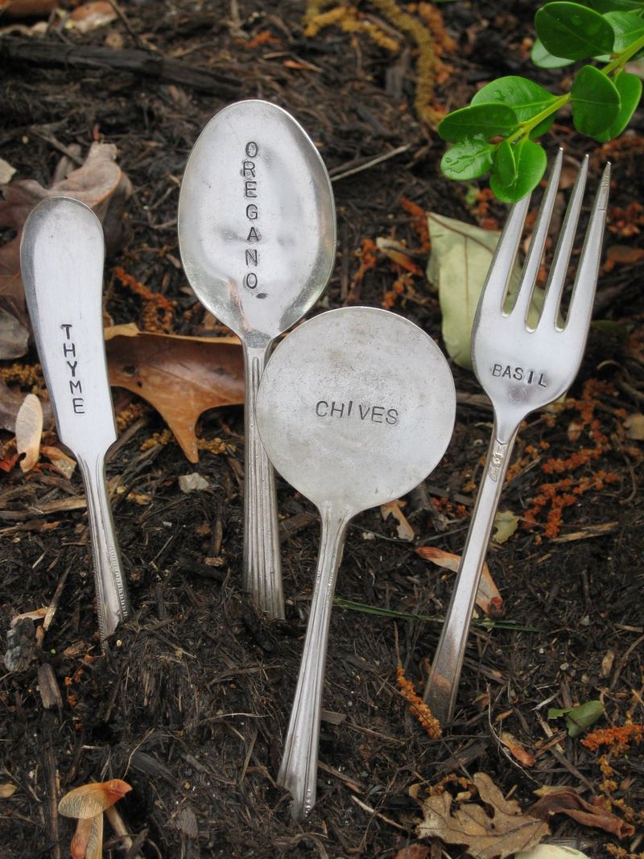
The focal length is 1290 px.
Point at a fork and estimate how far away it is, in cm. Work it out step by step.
Pixel: (518, 382)
Endpoints: (433, 712), (588, 158)
Apparent size = √((588 - 433)² + (712 - 158)²) = 575 px
Actual size ≈ 13.4 cm
Depth = focal length × actual size / apparent size = 1290 × 13.4 / 575 = 30.1 cm
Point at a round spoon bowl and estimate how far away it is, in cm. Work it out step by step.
Pixel: (357, 407)
Endpoints: (310, 498), (401, 318)
Apparent size = √((401 - 310)² + (498 - 318)²) = 202 px
Actual size ≈ 4.5 cm
Depth = focal length × actual size / apparent size = 1290 × 4.5 / 202 = 28.7 cm
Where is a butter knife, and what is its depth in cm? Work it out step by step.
Pixel: (76, 369)
Endpoints: (55, 196), (103, 646)
Apparent size = √((103 - 55)² + (646 - 196)²) = 453 px
Actual size ≈ 10.4 cm
Depth = focal length × actual size / apparent size = 1290 × 10.4 / 453 = 29.6 cm
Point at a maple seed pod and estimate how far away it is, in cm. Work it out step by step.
Pixel: (92, 798)
Endpoints: (59, 811), (129, 785)
Apparent size = √((129 - 59)² + (811 - 785)²) = 75 px
Actual size ≈ 1.5 cm
Depth = focal length × actual size / apparent size = 1290 × 1.5 / 75 = 25.8 cm
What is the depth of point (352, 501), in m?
0.288
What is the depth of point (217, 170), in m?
0.313
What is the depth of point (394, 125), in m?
0.403
